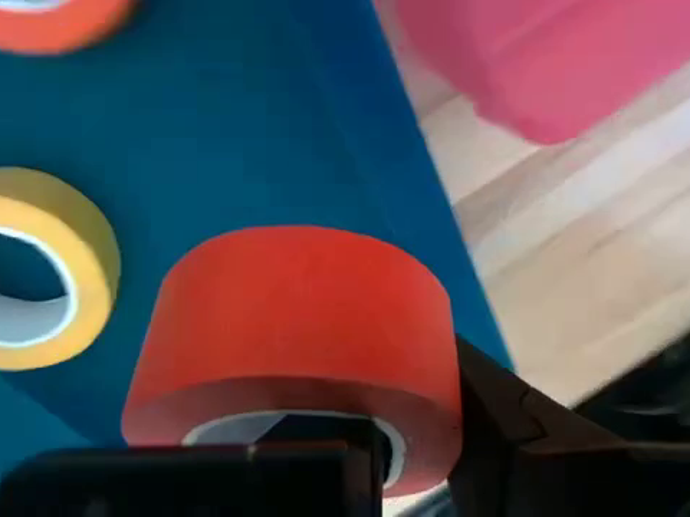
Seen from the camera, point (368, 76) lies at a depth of sixteen centimetres.
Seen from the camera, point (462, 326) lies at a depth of twenty-four centimetres.
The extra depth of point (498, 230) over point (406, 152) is four centimetres.
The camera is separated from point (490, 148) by twenty centimetres.
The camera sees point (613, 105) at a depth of twenty centimetres.
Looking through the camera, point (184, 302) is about seven centimetres away.
